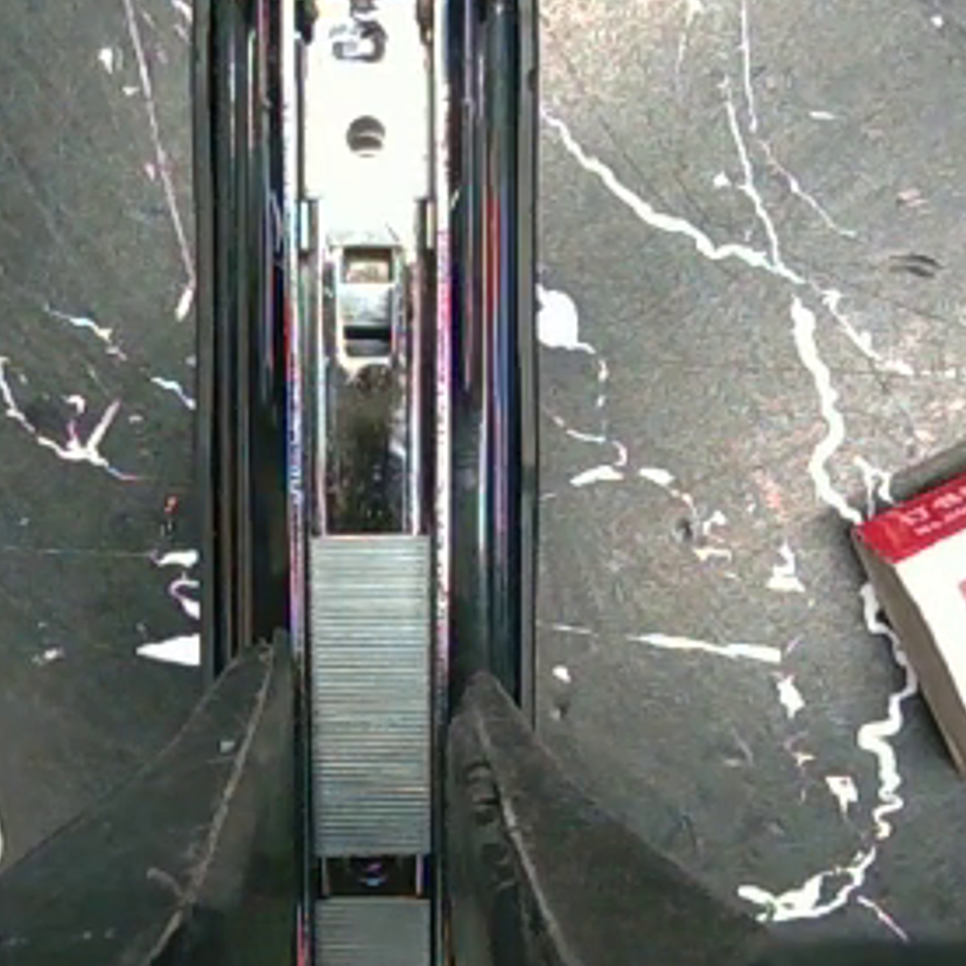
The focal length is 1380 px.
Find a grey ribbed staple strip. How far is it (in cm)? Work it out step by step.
Pixel: (365, 582)
Edge pixels: (371, 537), (371, 852)
Size in pixels = 852 - 537 = 315 px
Physical size ≈ 3.0 cm
Distance = focal length * physical size / size in pixels = 1380 * 3.0 / 315 = 13.1 cm
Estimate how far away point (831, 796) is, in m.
0.17
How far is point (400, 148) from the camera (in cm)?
13.0
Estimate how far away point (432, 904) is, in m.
0.13
